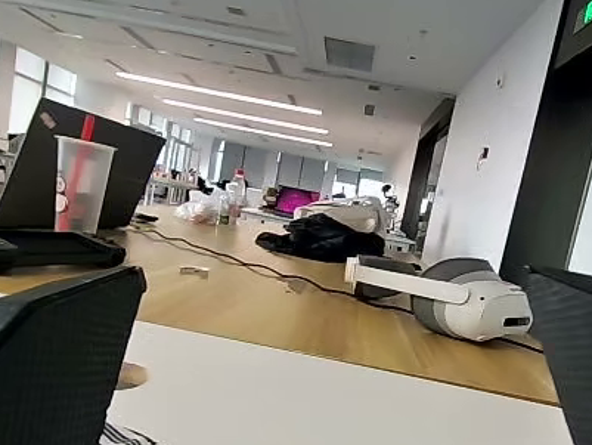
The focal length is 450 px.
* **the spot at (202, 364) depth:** 36.3 centimeters.
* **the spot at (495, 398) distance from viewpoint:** 38.4 centimeters.
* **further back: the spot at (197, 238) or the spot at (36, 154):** The spot at (197, 238).
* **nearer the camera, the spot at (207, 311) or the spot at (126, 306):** The spot at (126, 306).
